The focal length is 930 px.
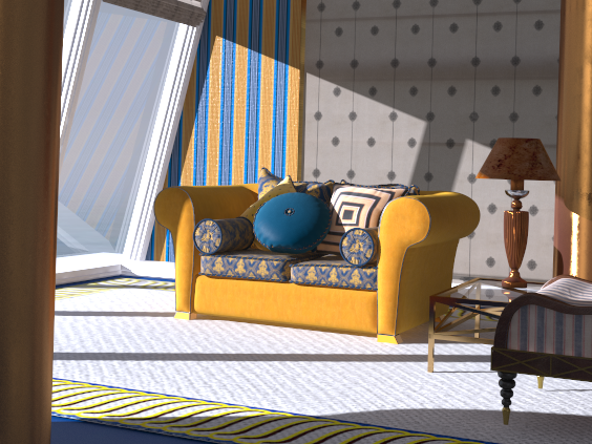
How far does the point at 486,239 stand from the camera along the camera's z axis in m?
7.12

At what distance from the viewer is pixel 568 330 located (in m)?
3.41

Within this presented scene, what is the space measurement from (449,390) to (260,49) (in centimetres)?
444

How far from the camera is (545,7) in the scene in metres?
6.84

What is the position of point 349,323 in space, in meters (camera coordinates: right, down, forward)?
(0.30, 0.57, 5.32)

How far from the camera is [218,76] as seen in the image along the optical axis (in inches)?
316

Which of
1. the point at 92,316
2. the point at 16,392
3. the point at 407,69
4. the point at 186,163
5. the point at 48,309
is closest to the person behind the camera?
the point at 16,392

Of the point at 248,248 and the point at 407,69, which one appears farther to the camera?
the point at 407,69

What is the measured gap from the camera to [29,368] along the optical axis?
130 centimetres

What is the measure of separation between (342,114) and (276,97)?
614 mm

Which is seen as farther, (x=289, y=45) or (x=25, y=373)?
(x=289, y=45)

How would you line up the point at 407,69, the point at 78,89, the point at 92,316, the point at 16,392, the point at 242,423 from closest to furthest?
the point at 16,392 < the point at 242,423 < the point at 92,316 < the point at 78,89 < the point at 407,69

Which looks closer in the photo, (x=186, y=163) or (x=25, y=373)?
(x=25, y=373)

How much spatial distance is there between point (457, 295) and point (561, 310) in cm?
679

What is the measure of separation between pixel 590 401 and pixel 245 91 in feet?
15.4

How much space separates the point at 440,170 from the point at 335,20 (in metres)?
1.53

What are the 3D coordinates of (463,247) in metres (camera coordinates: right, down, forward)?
(1.30, 0.19, 7.21)

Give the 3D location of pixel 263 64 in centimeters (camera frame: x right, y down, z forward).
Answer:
(-27, -134, 784)

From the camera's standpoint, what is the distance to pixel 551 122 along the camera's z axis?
22.5 ft

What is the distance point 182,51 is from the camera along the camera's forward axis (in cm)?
806

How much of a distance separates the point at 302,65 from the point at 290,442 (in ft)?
16.1

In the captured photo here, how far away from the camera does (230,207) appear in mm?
6117

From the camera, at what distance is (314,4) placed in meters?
7.65
